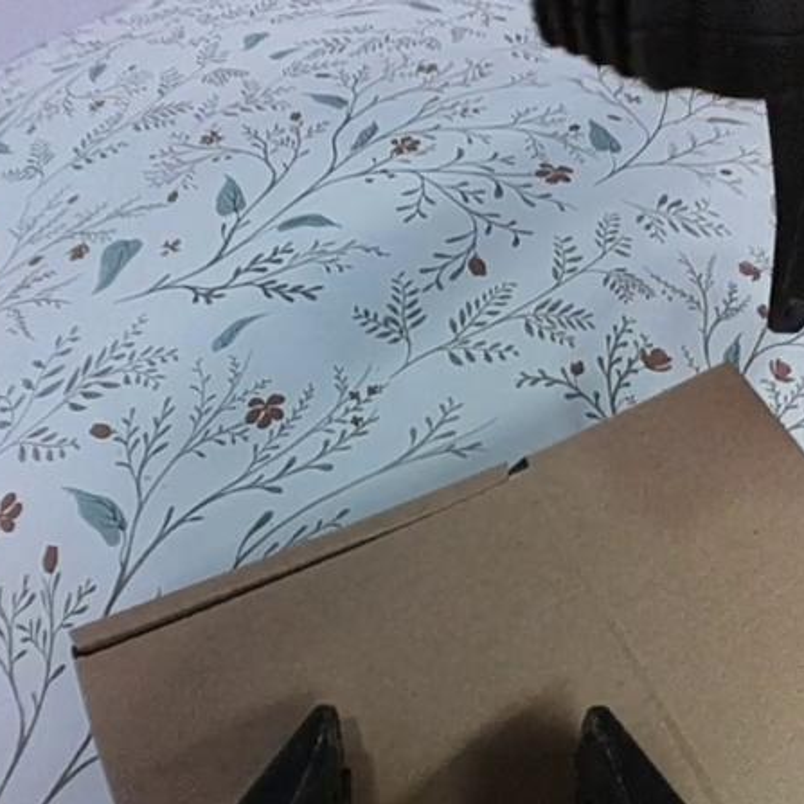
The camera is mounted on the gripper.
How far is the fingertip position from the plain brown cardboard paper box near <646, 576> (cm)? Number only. 4.6
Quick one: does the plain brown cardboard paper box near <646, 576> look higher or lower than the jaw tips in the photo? higher
